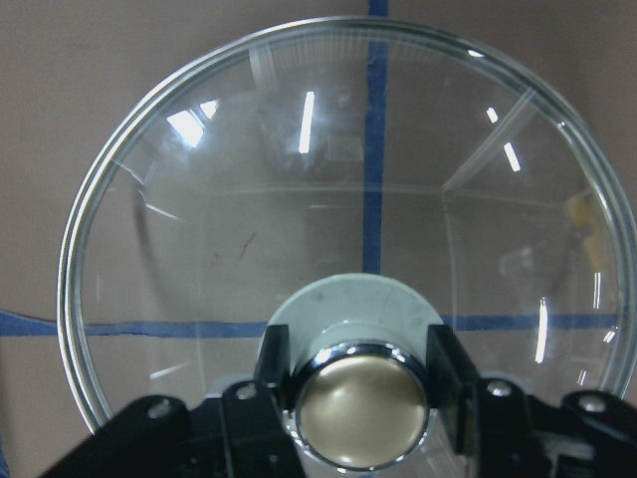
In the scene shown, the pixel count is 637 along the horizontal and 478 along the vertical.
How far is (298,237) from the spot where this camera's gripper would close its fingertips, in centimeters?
11.9

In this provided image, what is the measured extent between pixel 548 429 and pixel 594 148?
125 mm

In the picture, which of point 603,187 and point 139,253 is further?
point 139,253

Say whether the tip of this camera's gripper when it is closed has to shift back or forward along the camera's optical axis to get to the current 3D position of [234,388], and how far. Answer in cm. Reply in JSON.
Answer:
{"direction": "back", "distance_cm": 5.0}

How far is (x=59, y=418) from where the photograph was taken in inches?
11.74

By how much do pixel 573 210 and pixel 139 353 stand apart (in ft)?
0.891

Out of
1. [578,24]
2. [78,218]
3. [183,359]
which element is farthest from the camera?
[183,359]

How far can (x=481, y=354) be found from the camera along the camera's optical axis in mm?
292

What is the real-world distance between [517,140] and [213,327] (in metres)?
0.204

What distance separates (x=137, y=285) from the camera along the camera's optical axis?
274mm

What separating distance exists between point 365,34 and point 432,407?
0.455 feet

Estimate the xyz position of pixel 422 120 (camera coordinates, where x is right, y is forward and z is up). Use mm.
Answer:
(51, 248, 62)

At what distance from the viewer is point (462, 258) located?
0.895 ft

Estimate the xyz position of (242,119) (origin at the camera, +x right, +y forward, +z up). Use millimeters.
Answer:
(-45, 246, 62)

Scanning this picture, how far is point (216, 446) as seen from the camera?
0.101 m

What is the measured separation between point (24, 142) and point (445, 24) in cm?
23.2

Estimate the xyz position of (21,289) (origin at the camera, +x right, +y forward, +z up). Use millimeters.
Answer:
(-179, 273, -31)

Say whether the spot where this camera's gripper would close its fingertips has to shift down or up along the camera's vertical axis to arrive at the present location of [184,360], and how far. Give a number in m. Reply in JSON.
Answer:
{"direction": "down", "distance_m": 0.038}

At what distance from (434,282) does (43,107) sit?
237 mm

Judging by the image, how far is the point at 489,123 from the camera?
24.7 cm

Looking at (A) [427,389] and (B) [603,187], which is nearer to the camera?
(A) [427,389]

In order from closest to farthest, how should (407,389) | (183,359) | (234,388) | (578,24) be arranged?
1. (234,388)
2. (407,389)
3. (578,24)
4. (183,359)

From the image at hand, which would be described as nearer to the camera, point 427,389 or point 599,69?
point 427,389

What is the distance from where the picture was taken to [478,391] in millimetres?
109

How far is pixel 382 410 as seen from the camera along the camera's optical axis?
140mm

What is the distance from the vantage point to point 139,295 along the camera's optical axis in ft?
0.905

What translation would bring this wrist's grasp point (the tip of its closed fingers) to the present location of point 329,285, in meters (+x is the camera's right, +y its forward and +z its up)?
(-0.010, 0.004, 0.022)
